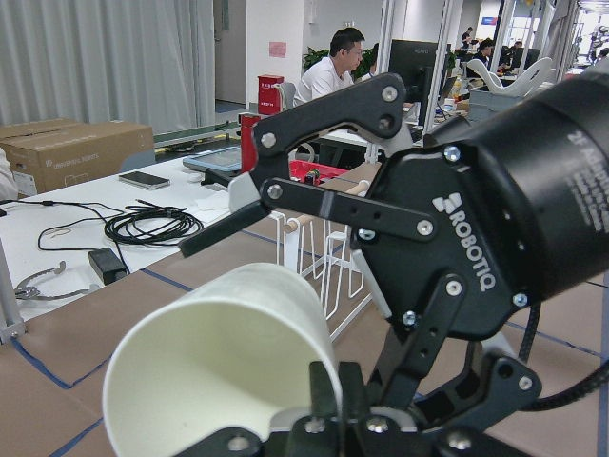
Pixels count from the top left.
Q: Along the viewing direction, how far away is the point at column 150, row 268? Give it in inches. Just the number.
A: 31.0
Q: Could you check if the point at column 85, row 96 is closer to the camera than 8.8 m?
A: yes
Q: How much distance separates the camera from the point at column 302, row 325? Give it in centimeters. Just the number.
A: 14.4
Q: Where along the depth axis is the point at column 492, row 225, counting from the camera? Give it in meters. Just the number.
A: 0.166
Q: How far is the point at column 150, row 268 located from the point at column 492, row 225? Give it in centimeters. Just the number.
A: 71.6
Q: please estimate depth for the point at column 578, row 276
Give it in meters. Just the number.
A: 0.156
